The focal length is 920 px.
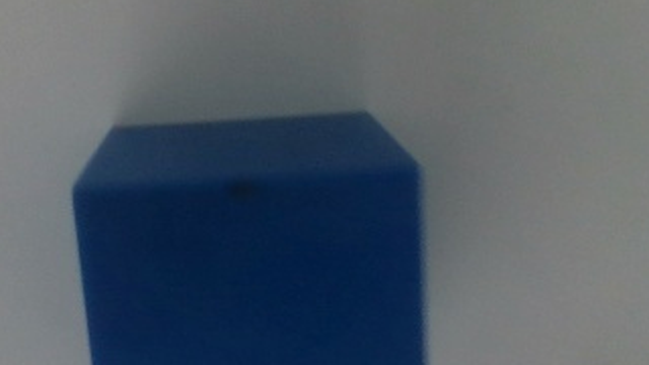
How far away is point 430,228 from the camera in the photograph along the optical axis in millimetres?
185

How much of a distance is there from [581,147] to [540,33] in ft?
0.078

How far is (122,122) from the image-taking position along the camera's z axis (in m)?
0.175

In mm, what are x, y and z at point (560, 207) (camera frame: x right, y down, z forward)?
(47, 5, 186)

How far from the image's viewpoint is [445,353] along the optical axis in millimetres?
190

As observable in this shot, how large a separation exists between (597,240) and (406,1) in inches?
2.42

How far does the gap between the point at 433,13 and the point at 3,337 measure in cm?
10.7

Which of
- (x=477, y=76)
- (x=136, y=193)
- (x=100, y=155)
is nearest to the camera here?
(x=136, y=193)

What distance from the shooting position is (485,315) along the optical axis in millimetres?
190

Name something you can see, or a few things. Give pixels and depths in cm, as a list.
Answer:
- blue cube (256, 303): 13.3 cm

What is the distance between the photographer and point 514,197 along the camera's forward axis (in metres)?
0.185

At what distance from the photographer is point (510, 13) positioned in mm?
178

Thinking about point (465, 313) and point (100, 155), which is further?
point (465, 313)

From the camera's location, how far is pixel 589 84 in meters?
0.182

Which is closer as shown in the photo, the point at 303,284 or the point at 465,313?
the point at 303,284

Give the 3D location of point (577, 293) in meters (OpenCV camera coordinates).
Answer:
(0.051, 0.023, 0.190)

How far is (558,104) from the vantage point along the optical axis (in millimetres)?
182
